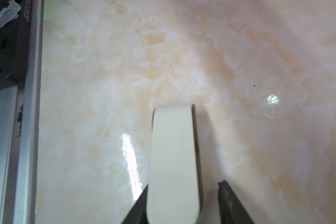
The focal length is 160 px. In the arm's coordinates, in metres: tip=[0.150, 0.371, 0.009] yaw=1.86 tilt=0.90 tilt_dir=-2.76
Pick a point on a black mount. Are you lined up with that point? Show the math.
Black mount: pixel (27, 8)
Spot straight below the gripper: (184, 191)
Error right in the picture ≈ -0.188 m
Error up in the picture ≈ 0.178 m
Picture right, in the arm's axes = (cos(yaw), sin(yaw)) = (cos(1.86), sin(1.86)) = (-0.285, 0.958)
Picture up, in the arm's axes = (-sin(yaw), cos(yaw)) = (-0.958, -0.285)
Move = error right × picture right + error up × picture up = -0.188 × (-0.285, 0.958) + 0.178 × (-0.958, -0.285) = (-0.117, -0.231) m
Target = tip + move = (0.150, 0.371) + (-0.117, -0.231) = (0.033, 0.140) m
Distance to move = √((-0.117)² + (-0.231)²) = 0.259 m
Lined up (within 0.02 m)? 0.259 ≥ 0.02, so no
